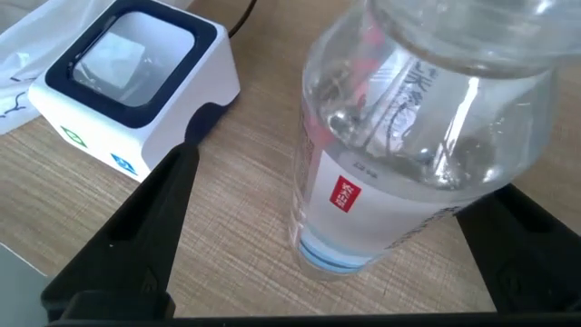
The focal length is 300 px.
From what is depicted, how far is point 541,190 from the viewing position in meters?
0.22

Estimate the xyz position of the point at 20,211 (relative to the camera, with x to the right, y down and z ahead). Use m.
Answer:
(-0.178, 0.032, 0.194)

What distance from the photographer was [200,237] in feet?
0.65

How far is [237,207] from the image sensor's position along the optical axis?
20.6 centimetres

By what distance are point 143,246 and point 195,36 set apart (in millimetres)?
153

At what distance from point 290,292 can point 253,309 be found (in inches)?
0.95

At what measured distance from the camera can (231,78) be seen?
0.708 feet

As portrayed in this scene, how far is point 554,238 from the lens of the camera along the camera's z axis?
2.89 inches

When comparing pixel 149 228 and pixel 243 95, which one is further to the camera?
pixel 243 95

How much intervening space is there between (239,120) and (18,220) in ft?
0.53

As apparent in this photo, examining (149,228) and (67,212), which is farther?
(67,212)

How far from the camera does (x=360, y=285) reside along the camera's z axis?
18.8cm

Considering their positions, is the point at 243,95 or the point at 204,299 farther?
the point at 243,95

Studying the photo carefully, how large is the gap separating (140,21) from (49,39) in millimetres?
58

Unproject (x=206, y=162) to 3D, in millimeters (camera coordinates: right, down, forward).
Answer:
(-62, -1, 219)

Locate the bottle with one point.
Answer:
(408, 154)

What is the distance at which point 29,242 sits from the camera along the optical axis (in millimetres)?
186

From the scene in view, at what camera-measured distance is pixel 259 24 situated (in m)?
0.27
